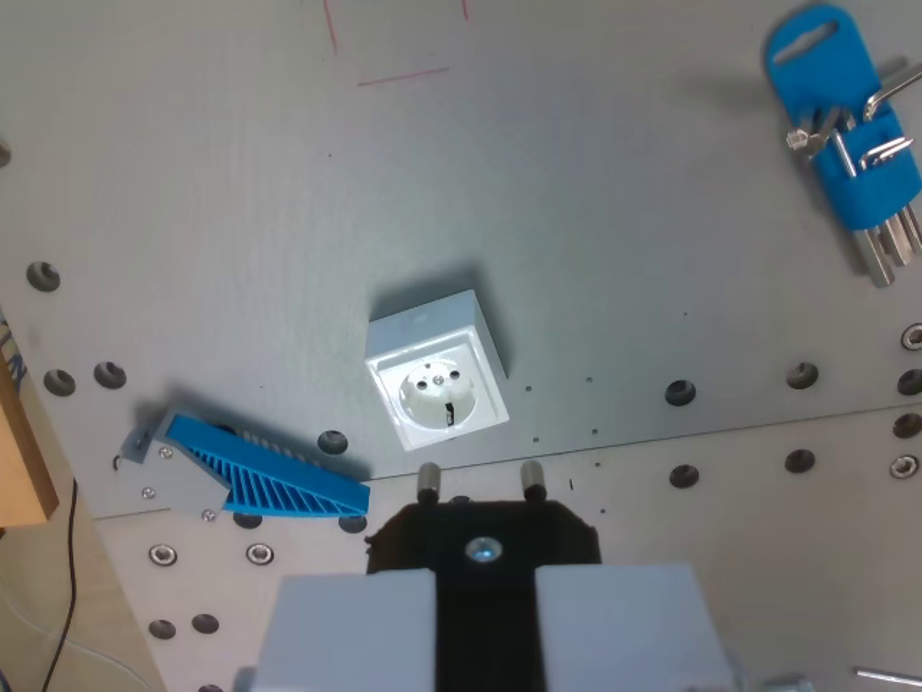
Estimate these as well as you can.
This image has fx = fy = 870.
How wide do my fingers need to spread to hold the white socket in inches?
2.6 inches

Distance of the white socket from the lens in inches?
17.6 inches

